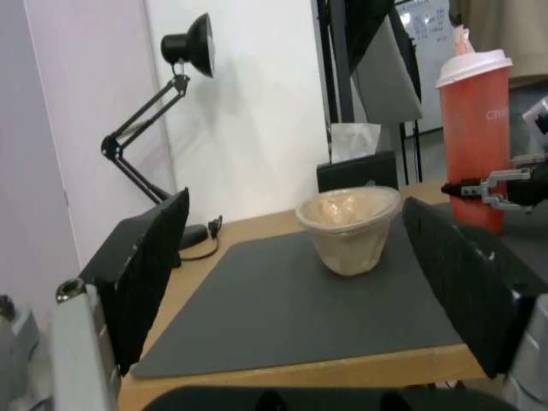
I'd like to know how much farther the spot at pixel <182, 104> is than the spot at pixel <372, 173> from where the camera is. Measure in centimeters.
23.6
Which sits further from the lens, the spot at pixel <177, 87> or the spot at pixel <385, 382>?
spot at pixel <177, 87>
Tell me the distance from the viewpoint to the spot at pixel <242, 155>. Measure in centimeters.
91.9
